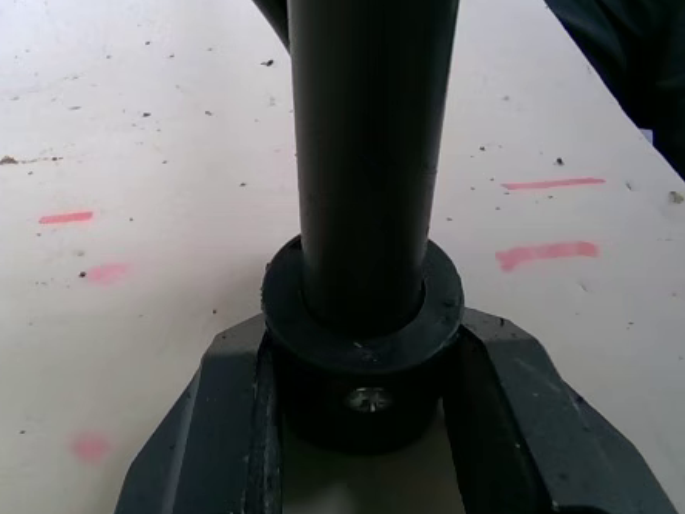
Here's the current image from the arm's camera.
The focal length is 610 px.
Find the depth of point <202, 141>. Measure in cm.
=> The depth is 14.6 cm.
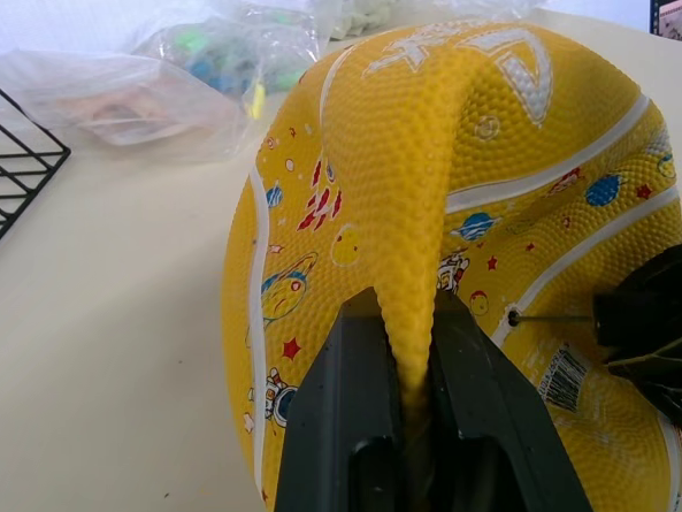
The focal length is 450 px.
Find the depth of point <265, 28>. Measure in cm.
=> The depth is 43.9 cm.
